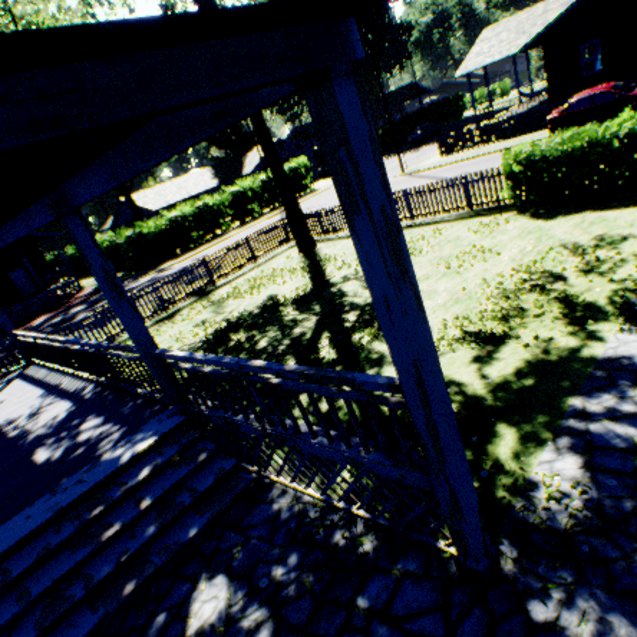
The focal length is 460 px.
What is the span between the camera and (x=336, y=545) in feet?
16.1

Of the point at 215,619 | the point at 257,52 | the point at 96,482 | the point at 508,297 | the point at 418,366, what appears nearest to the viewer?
the point at 257,52

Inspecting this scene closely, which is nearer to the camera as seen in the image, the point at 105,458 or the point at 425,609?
the point at 425,609

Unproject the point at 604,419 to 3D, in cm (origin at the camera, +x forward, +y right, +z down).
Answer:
(518, 340, 121)

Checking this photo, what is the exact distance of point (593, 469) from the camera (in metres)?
4.59

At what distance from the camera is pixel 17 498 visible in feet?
21.5

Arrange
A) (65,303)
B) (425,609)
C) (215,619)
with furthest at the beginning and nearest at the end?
(65,303) → (215,619) → (425,609)

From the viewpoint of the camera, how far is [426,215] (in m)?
17.8

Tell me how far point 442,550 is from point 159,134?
4.63 meters

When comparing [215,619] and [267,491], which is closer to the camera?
[215,619]

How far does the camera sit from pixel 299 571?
15.6 ft

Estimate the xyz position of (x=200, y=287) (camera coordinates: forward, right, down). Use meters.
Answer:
(20.36, -5.07, -1.22)

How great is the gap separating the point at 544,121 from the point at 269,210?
24066 millimetres

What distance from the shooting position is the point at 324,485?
5.93m

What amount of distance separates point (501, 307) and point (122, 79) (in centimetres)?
817

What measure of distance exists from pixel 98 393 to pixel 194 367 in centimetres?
453

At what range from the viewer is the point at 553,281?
29.7ft

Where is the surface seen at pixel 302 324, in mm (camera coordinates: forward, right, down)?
(12095, -407, 228)

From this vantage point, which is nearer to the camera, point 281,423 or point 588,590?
point 588,590

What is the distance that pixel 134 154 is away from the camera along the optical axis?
4586mm

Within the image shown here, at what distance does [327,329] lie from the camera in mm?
11141

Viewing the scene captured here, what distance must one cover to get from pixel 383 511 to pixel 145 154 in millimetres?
4239

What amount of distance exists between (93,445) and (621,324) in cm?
843
